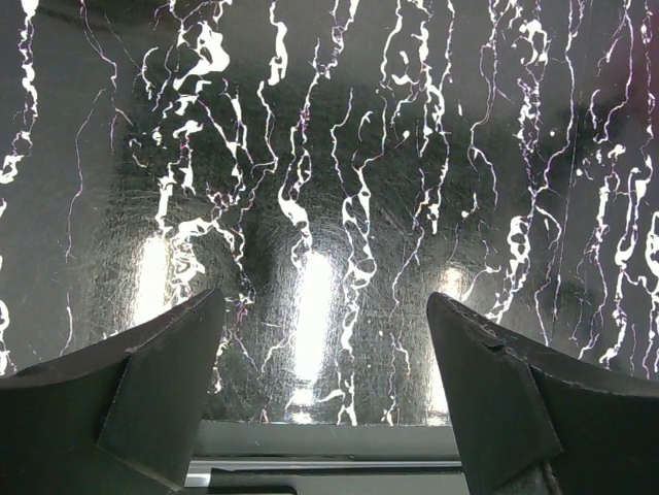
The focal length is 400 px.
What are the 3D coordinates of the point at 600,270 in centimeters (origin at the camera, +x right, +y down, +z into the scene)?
(27.5, 2.0, 40.6)

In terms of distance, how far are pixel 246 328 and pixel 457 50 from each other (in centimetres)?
31.0

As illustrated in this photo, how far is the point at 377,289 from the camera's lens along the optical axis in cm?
34.9

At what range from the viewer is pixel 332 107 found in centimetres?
33.7

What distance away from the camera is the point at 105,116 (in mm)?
297

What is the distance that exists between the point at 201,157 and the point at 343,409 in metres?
0.24

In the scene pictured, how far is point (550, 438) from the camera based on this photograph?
6.8 centimetres

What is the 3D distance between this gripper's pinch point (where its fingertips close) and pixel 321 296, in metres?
0.19

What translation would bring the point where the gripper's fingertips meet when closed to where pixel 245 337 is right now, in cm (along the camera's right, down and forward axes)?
(-6.7, 5.0, 17.4)

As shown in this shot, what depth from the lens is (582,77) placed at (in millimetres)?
397

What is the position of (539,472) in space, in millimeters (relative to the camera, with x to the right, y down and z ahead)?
(38, 41, 73)

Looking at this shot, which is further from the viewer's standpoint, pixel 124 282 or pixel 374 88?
pixel 374 88

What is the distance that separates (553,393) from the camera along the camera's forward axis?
67mm

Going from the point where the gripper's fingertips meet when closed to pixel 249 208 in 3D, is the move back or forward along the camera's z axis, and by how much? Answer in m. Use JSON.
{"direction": "forward", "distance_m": 0.173}

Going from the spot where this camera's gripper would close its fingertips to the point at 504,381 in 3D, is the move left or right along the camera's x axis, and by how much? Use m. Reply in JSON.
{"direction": "right", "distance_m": 0.040}

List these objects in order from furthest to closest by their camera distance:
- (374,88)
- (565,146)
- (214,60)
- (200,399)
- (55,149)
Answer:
(565,146) → (374,88) → (214,60) → (55,149) → (200,399)

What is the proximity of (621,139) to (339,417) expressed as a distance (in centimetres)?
39.5

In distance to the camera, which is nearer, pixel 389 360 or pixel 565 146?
pixel 389 360

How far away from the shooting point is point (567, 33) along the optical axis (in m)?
0.39

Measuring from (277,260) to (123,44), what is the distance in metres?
0.20

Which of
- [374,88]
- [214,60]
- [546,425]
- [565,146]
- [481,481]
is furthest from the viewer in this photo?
[565,146]

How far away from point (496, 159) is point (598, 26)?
183mm

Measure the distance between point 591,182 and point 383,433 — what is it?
0.32 meters

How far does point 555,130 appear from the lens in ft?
1.28

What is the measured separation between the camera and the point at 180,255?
311mm

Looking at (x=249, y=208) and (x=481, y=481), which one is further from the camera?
(x=249, y=208)

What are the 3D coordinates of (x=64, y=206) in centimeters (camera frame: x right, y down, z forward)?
(-19.5, -3.3, 29.1)
